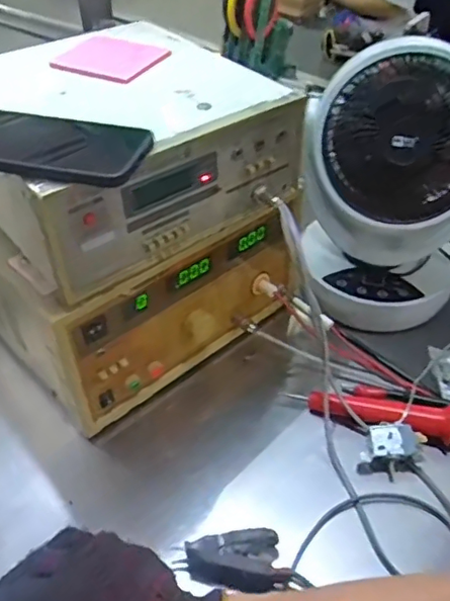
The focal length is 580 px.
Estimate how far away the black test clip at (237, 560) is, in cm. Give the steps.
Edges: (187, 569), (278, 554)
Physical size ≈ 7.9 cm
Apparent size = √((278 − 187)² + (569 − 554)²) = 92 px
Depth = focal length × physical size ÷ apparent size = 580 × 7.9 ÷ 92 = 49.8 cm
